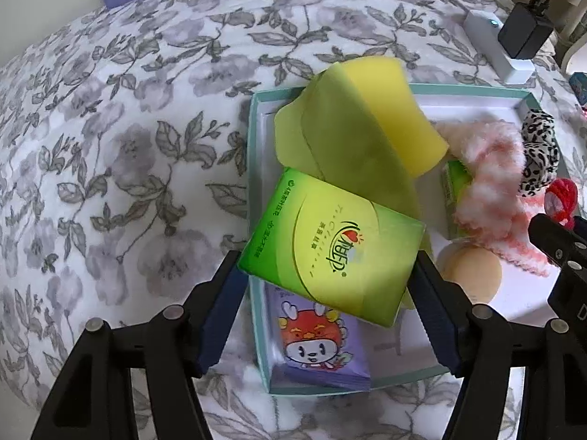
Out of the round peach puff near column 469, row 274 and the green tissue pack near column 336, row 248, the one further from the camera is the round peach puff.
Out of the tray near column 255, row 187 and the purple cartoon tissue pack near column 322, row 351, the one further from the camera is the tray.
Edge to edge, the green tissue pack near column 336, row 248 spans 6.2 cm.
